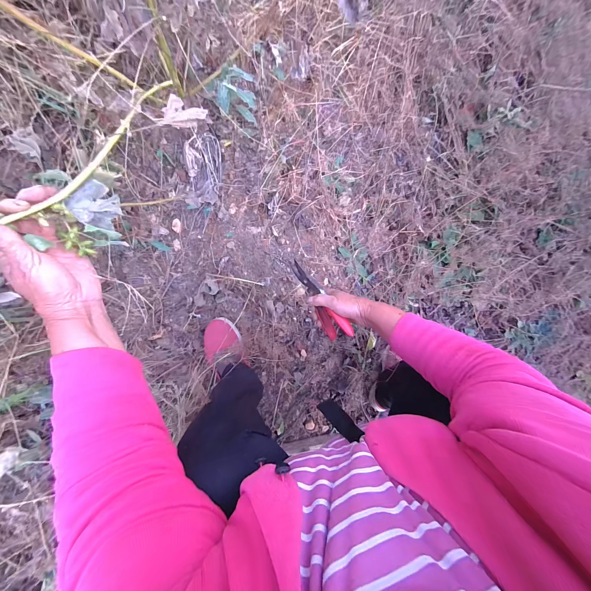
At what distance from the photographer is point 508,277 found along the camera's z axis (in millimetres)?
971

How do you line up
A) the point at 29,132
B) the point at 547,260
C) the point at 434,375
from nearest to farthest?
1. the point at 434,375
2. the point at 29,132
3. the point at 547,260

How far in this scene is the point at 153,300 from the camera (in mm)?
715

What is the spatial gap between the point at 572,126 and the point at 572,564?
5.044 feet

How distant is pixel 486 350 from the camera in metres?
0.383

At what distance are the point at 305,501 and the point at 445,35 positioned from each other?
1371 millimetres

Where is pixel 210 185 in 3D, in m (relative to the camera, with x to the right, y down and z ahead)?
(-0.240, -0.312, 0.744)

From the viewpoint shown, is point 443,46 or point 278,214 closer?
point 278,214

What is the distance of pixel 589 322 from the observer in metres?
1.130

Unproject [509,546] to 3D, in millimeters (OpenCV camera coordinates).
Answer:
(134, 157, 165)

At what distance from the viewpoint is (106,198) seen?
1.150ft

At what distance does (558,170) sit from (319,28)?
100.5cm

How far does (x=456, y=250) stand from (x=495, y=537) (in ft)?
3.032

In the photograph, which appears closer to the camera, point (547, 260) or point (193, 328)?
point (193, 328)

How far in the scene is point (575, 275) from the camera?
1.016 meters

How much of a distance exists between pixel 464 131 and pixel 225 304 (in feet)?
3.299

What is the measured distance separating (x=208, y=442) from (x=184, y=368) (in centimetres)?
47.0

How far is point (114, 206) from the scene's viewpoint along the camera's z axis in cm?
35.4

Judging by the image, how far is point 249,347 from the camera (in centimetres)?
74.2

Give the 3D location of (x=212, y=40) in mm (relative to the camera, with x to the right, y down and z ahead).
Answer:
(-179, -550, 568)

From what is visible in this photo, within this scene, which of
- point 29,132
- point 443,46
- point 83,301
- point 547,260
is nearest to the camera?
point 83,301

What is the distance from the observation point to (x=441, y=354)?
15.87 inches

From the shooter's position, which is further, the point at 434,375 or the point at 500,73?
the point at 500,73
